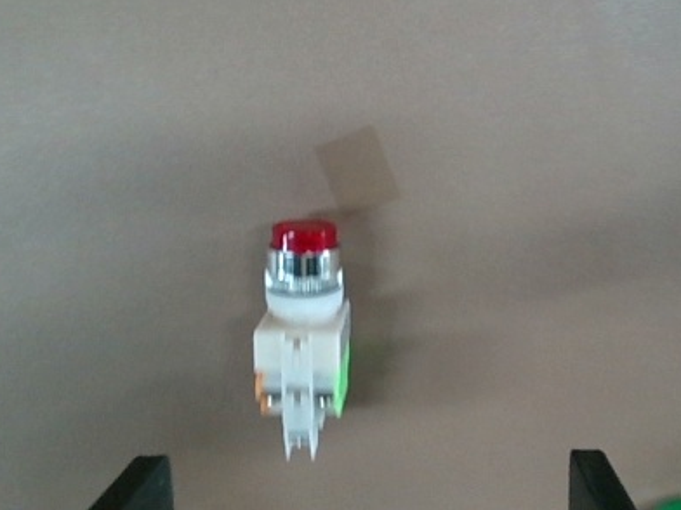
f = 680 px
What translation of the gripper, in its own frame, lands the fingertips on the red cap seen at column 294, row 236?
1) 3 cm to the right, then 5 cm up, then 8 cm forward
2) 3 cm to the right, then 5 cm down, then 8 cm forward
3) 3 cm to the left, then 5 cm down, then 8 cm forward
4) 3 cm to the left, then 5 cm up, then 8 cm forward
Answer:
4) 3 cm to the left, then 5 cm up, then 8 cm forward
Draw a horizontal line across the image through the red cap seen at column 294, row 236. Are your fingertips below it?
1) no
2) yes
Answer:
2) yes
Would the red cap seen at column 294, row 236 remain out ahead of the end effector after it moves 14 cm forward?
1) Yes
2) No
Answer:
2) No
